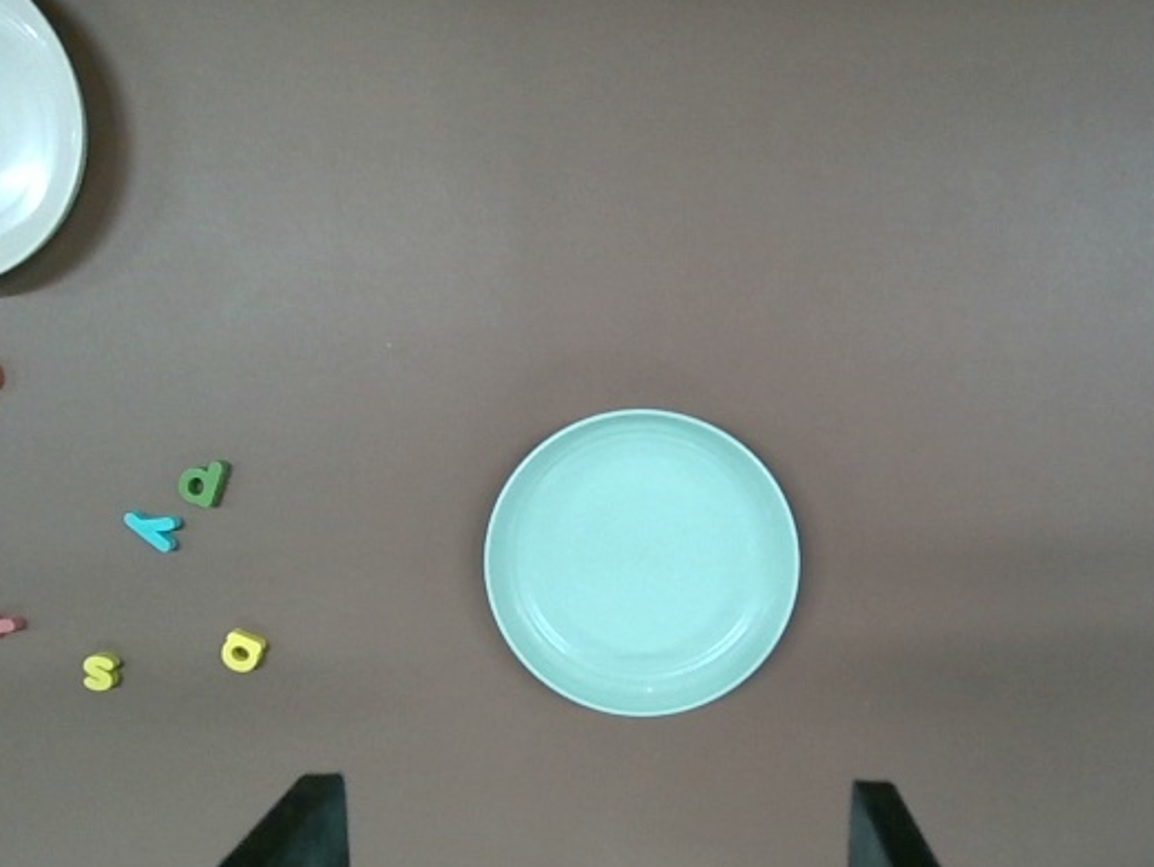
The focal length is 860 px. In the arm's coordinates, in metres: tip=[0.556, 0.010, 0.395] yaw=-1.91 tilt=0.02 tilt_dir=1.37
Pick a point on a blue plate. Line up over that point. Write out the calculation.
Blue plate: pixel (644, 540)
Where the gripper would land: (649, 508)
Offset right in the picture: about -0.004 m
Offset up in the picture: about -0.022 m
Picture right, in the arm's axes = (cos(yaw), sin(yaw)) = (cos(-1.91), sin(-1.91)) = (-0.333, -0.943)
Picture up, in the arm's axes = (-sin(yaw), cos(yaw)) = (0.943, -0.333)
Move = offset right * picture right + offset up * picture up = -0.004 * (-0.333, -0.943) + (-0.022) * (0.943, -0.333) = (-0.019, 0.011) m
New position = tip + move = (0.556, 0.010) + (-0.019, 0.011) = (0.537, 0.021) m
Length of the move = sqrt((-0.019)^2 + 0.011^2) = 0.022 m
Lined up to begin with (within 0.02 m)? 0.022 >= 0.02, so no
